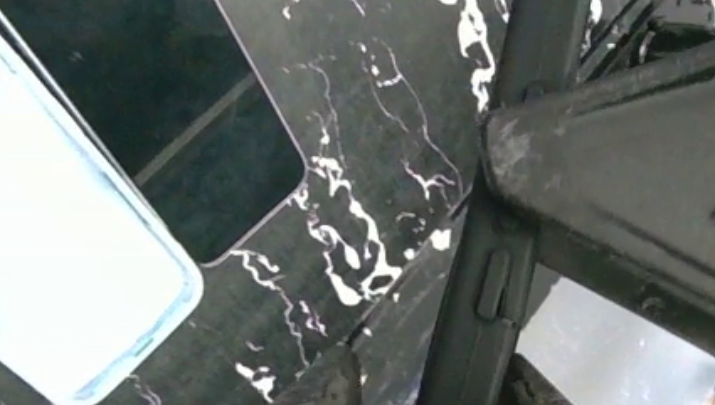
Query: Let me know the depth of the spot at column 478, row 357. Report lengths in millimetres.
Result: ~107 millimetres
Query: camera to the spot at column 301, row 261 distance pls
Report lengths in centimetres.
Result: ~36.6 centimetres
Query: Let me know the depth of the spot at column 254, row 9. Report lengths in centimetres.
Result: ~32.2 centimetres
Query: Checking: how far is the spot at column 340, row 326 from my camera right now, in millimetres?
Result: ~391 millimetres
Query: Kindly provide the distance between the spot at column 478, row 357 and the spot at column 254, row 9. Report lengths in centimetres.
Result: ~24.7 centimetres
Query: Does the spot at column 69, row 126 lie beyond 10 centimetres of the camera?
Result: yes
